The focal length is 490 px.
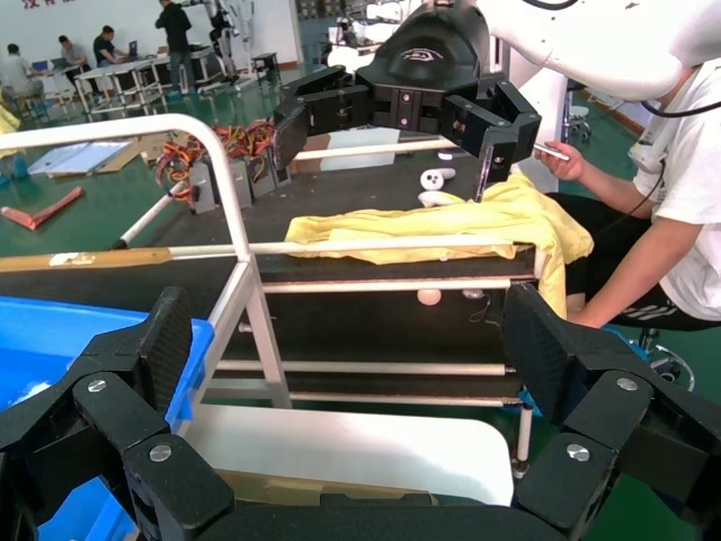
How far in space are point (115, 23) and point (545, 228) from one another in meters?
6.93

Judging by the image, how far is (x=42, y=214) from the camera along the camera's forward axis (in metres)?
3.72

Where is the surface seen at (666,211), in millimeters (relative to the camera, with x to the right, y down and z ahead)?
(670, -130, 1140)

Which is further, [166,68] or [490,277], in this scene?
[166,68]

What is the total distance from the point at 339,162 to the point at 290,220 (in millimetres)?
505

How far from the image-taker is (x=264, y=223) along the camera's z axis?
4.611 feet

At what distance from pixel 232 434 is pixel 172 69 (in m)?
6.57

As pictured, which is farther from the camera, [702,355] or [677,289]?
[702,355]

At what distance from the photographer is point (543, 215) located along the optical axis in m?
1.10

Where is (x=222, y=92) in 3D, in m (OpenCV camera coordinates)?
(-1.853, -2.374, 6.428)

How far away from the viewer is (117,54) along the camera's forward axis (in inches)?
247.85

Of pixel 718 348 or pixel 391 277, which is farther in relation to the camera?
pixel 718 348

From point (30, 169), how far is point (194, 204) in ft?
14.29

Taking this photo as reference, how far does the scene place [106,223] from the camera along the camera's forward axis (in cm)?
366.5

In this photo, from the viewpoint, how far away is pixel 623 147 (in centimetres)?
387.5

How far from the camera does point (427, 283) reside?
1149 millimetres

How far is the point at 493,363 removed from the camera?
1341 millimetres

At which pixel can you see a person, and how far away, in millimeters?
[717,214], 1078 millimeters
